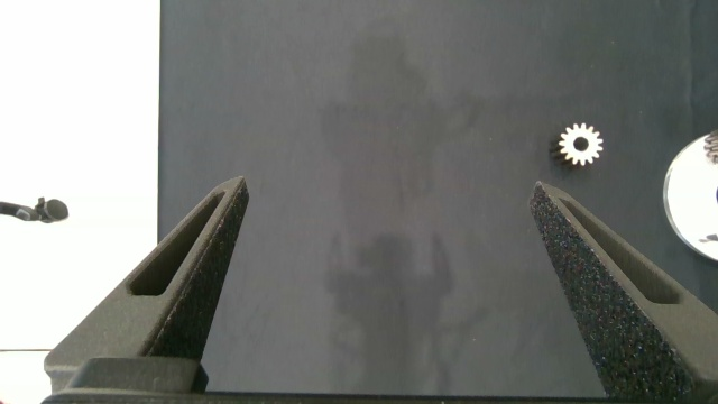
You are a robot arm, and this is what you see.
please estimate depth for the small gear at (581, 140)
The small gear at (581, 140) sits about 36.9 cm away.
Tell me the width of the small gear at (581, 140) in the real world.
Approximately 4.0 cm.
